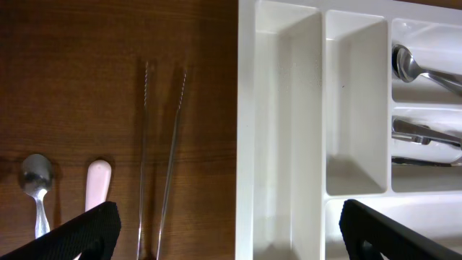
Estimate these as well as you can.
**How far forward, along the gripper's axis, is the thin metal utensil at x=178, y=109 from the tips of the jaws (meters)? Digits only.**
0.174

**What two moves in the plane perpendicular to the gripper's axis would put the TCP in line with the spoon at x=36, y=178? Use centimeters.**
19.2 to the left, then 7.0 down

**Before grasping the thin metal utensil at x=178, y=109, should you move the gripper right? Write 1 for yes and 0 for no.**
0

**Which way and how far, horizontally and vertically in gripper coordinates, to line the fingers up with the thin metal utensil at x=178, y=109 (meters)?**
0.058 to the left, then 0.021 down

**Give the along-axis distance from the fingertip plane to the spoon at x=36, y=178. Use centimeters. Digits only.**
11.4

